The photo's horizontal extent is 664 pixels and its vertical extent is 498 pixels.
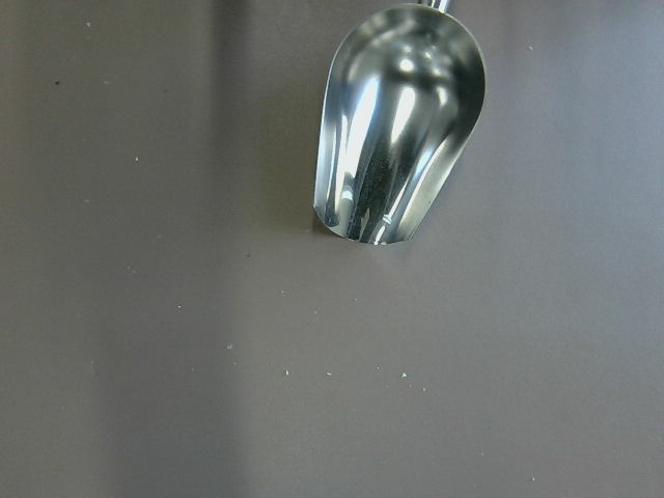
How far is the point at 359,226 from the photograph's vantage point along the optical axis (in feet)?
1.062

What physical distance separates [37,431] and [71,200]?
0.155 meters

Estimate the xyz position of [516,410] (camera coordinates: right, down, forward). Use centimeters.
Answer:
(13.4, 11.9, 34.9)

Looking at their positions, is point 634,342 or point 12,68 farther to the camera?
point 634,342

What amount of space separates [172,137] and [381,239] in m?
0.157

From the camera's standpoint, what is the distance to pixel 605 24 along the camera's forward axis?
348 mm

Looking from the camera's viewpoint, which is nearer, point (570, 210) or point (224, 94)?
point (224, 94)

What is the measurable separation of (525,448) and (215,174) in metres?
0.297

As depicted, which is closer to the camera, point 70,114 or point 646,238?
point 70,114

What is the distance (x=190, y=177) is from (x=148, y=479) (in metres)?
0.208

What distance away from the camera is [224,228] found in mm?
327

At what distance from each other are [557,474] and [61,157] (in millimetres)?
416

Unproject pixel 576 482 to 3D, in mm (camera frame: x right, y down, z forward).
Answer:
(181, 175, 354)

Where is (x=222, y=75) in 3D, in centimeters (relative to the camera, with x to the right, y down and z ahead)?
(-7.4, -11.7, 32.5)

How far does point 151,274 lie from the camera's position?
0.323 meters

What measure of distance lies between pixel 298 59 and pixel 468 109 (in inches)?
4.72

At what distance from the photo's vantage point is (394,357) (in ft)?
1.113

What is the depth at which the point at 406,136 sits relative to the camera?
12.39 inches

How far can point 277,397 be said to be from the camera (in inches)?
13.09

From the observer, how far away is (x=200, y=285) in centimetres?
32.6

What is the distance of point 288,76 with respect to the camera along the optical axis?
1.078ft
